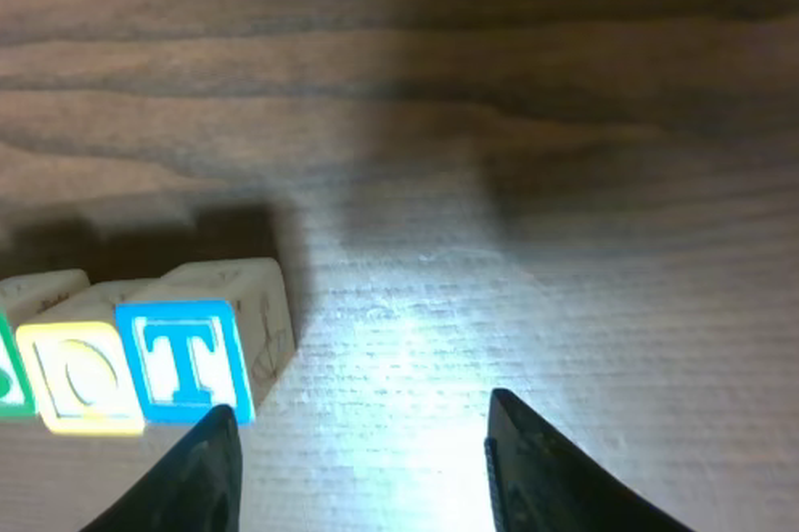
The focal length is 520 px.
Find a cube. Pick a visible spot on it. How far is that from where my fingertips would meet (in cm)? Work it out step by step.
Where the fingertips would meet: pixel (347, 444), depth ≈ 9.5 cm
Cube: pixel (204, 328), depth ≈ 11.3 cm
Ahead = object depth - fingertip depth = 11.3 - 9.5 = 1.8 cm
Right of the fingertips ≈ -3.1 cm
Down from the fingertips ≈ -1.8 cm
Straight-line distance = sqrt(ahead^2 + right^2 + down^2) = sqrt(1.8^2 + (-3.1)^2 + (-1.8)^2) = 4.0 cm
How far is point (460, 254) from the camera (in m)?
0.127
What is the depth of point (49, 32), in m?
0.136
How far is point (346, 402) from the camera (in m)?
0.147
